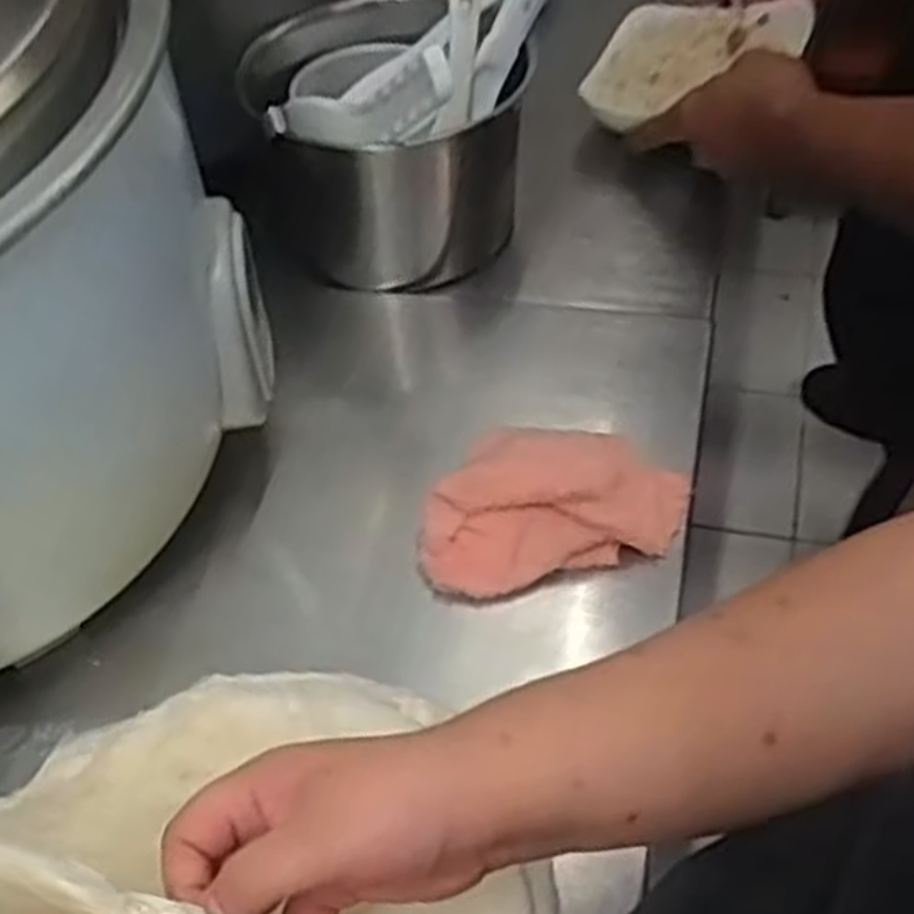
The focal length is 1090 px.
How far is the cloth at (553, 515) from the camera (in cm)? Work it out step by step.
Opposite edges: (418, 551), (689, 480)
Real size ≈ 15.7 cm
Size in pixels = √((689 - 418)² + (551 - 480)²) = 280 px
Depth = focal length × real size / size in pixels = 1090 × 15.7 / 280 = 61.1 cm
